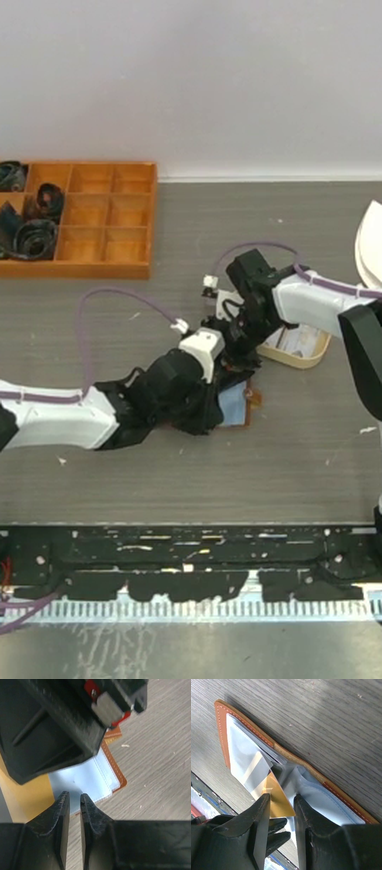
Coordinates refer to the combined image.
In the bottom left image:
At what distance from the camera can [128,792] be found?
19.1cm

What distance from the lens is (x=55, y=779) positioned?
0.14m

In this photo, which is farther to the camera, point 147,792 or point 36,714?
point 147,792

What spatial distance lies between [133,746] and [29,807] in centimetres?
12.0

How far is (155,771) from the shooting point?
0.676ft

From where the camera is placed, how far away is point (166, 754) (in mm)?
212

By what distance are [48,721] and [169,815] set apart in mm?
198

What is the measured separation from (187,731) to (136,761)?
84 mm

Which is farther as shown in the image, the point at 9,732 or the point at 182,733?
the point at 182,733

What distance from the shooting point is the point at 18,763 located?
0.10 meters

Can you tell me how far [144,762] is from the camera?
19.8cm

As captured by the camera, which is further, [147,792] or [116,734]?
[147,792]

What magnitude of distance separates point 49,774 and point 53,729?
6.7cm

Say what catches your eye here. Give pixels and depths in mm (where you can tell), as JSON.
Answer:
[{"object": "thin gold-yellow plastic card", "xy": [27, 797], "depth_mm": 131}, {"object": "light-blue clear sleeve", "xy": [88, 775]}]

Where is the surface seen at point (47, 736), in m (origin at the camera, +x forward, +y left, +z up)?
(0.083, 0.024, 0.018)

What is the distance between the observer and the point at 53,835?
0.209 feet

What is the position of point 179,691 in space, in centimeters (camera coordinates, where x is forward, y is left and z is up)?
(21.3, -9.6, 9.6)

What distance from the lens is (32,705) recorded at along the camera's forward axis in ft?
0.24
